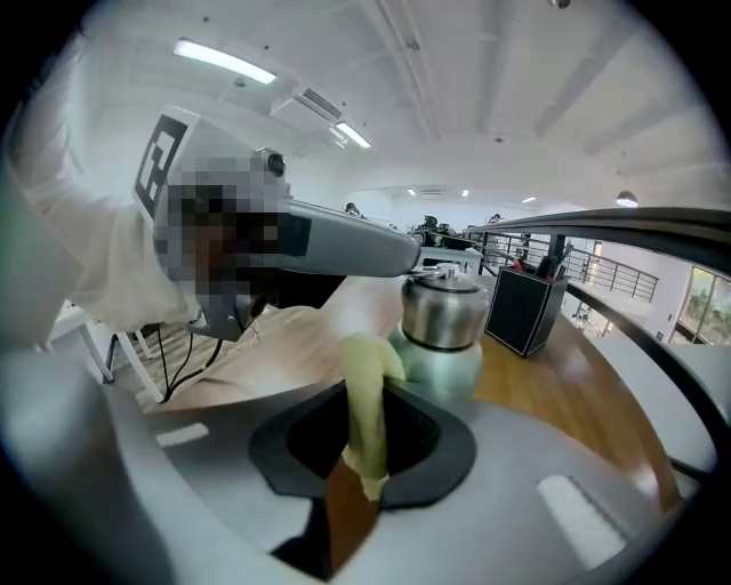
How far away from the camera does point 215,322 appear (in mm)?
117

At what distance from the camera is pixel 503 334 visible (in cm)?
23.2

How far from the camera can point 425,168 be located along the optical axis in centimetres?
380.4

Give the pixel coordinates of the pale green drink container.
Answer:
[440,326]

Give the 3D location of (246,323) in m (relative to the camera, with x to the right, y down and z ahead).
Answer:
(-0.096, 0.024, 0.124)

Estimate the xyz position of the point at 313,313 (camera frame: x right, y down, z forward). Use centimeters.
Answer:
(-10.7, 4.1, 35.6)

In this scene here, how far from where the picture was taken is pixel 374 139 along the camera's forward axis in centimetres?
365.0

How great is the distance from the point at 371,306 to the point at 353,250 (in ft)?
0.95

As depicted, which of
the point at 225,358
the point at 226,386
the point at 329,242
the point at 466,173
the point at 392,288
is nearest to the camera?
the point at 329,242

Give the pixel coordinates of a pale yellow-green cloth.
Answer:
[369,354]

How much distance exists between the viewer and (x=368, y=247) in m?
0.10

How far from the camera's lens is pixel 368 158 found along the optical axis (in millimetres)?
4118

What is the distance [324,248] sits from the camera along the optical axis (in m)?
0.10

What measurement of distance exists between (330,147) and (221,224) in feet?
17.29

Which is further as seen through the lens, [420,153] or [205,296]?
[420,153]

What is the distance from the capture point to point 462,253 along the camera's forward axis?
52.35 inches

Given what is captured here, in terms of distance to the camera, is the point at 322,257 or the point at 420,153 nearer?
the point at 322,257

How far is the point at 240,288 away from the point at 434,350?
145 mm

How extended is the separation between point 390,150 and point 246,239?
5.36m
